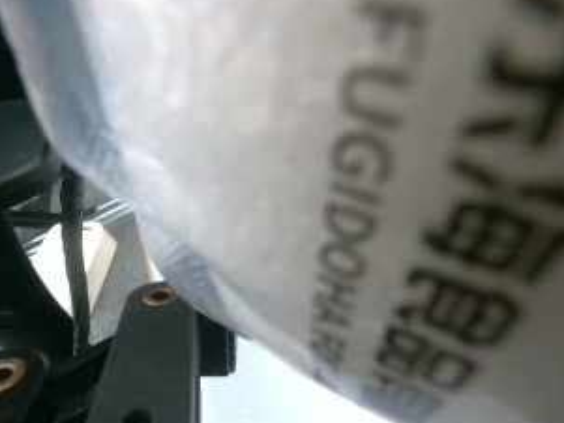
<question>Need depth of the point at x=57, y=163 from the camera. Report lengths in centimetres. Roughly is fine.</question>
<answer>I'd estimate 22 centimetres.</answer>
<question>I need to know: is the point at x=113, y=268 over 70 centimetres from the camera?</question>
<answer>Yes</answer>
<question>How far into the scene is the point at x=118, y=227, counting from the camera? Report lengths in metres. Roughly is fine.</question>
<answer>Close to 1.24 metres.</answer>
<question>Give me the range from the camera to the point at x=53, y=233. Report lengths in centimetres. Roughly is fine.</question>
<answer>That's 118 centimetres.</answer>
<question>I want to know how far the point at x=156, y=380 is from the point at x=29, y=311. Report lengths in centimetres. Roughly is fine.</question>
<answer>My estimate is 32 centimetres.</answer>
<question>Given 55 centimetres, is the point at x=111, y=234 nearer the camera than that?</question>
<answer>No</answer>
